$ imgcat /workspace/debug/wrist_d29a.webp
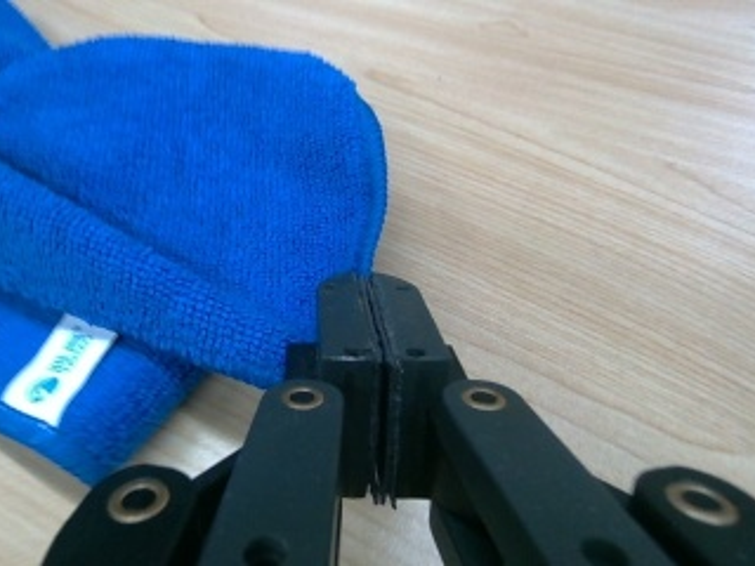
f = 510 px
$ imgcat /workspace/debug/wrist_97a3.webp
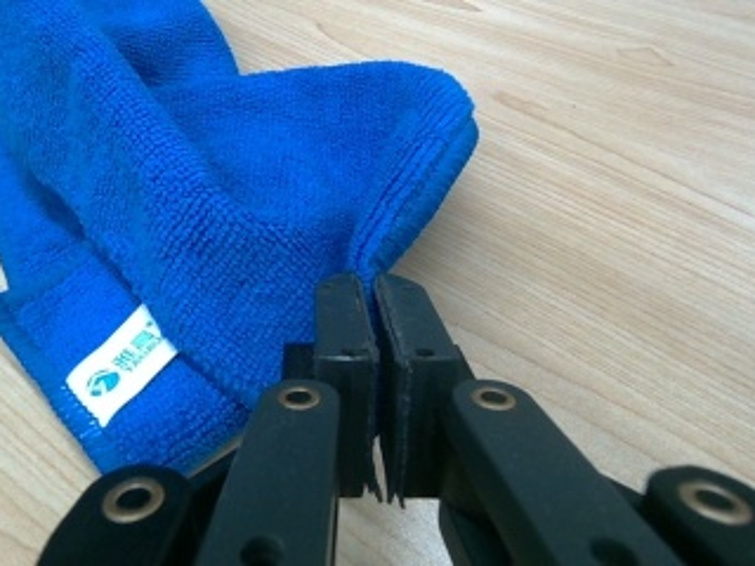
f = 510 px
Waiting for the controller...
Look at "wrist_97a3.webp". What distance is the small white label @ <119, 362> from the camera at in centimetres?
12 cm.
